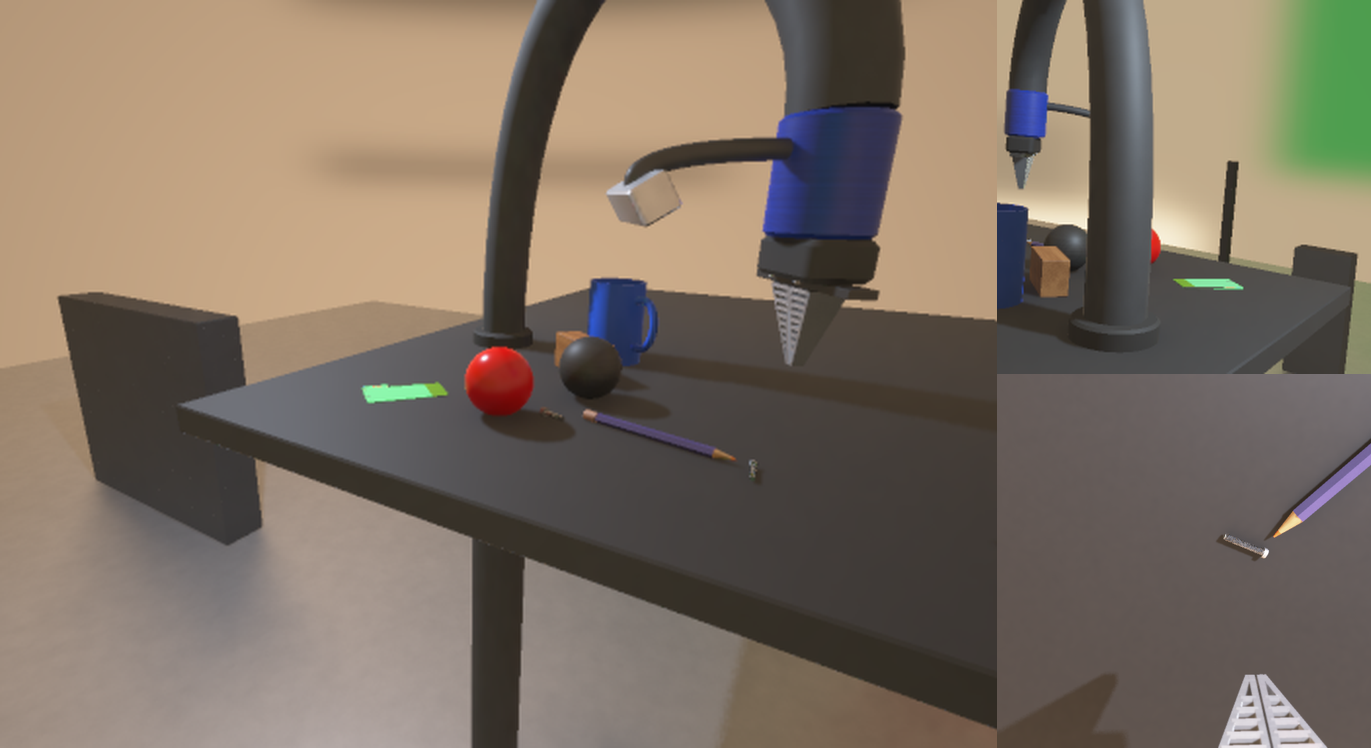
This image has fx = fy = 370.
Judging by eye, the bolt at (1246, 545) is 21 centimetres from the camera.
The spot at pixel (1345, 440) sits 18 centimetres from the camera.
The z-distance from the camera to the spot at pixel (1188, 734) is 32 centimetres.
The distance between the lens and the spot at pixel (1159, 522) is 21 centimetres.
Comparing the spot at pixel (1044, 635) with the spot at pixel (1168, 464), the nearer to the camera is the spot at pixel (1168, 464).
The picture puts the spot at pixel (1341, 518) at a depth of 21 centimetres.
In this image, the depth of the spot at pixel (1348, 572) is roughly 23 centimetres.
